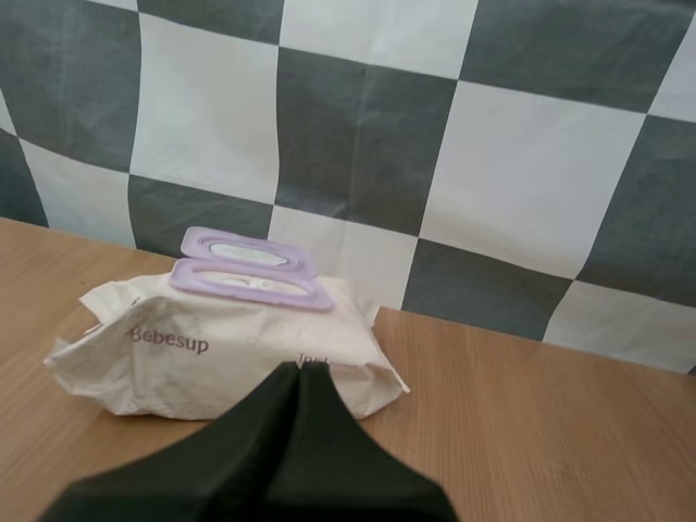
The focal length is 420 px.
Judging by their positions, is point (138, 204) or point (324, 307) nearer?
point (324, 307)

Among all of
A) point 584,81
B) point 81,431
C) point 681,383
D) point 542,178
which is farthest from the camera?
point 681,383

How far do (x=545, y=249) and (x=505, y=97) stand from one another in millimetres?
147

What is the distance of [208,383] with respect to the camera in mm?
266

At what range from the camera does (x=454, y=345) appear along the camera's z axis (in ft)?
1.373

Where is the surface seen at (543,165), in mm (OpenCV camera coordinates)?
(170, -88, 370)

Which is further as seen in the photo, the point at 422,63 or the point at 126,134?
the point at 126,134

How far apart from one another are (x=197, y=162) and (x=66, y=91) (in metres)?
0.152

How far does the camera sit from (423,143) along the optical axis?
0.379 m

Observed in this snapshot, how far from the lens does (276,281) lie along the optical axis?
1.056ft

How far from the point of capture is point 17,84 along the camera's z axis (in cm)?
43.8

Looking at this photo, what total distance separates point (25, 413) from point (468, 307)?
38.3 centimetres

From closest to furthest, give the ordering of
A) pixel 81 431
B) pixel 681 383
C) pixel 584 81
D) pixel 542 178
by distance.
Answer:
pixel 81 431
pixel 584 81
pixel 542 178
pixel 681 383

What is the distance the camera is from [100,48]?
414 millimetres

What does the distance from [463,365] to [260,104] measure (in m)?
0.311

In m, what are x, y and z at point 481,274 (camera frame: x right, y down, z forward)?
(0.134, 0.009, 0.433)

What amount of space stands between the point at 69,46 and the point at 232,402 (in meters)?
0.395

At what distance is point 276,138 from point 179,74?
112 millimetres

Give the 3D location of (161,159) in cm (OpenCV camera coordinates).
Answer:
(-20.0, -11.2, 44.3)

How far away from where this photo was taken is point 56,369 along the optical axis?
0.800 ft

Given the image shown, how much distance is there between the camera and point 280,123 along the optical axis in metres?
0.403

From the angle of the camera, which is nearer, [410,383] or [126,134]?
[410,383]

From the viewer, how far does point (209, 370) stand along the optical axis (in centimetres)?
26.3
